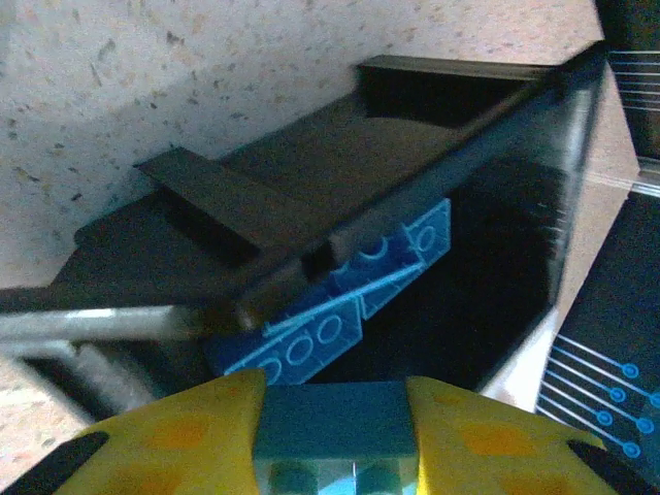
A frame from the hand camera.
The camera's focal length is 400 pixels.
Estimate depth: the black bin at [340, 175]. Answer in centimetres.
10.7 centimetres

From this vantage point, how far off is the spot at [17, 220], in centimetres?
10.6 centimetres

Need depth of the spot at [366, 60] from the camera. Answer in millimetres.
162 millimetres

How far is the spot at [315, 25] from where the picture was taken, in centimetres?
14.1 centimetres

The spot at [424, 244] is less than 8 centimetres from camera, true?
no

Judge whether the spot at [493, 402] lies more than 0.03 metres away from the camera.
yes

